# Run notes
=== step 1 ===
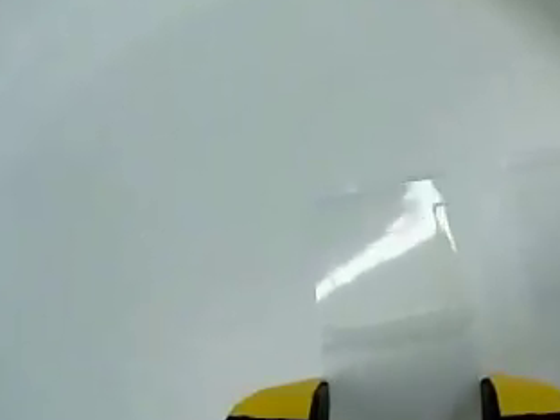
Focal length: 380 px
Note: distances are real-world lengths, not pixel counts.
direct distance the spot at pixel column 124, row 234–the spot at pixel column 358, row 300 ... 0.111 metres
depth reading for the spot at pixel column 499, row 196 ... 0.122 metres
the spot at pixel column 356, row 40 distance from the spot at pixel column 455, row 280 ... 0.120 metres
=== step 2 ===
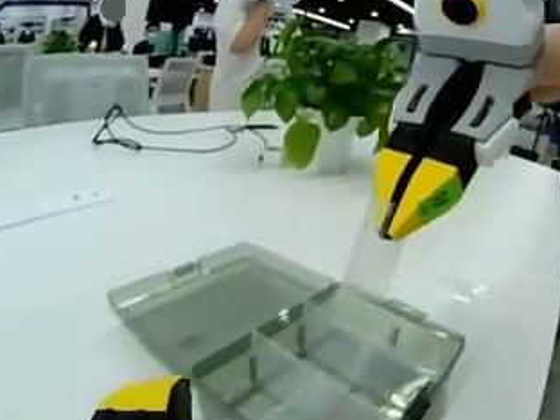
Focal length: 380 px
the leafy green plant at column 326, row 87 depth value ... 0.667 metres
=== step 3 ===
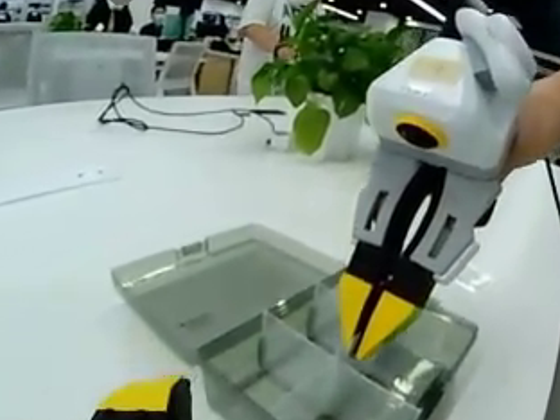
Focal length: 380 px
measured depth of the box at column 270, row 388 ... 0.229 metres
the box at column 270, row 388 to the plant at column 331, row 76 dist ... 0.561 metres
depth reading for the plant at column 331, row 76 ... 0.652 metres
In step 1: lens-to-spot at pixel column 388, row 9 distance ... 0.169 metres
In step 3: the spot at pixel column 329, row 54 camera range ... 0.657 metres
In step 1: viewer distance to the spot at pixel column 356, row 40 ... 0.166 metres
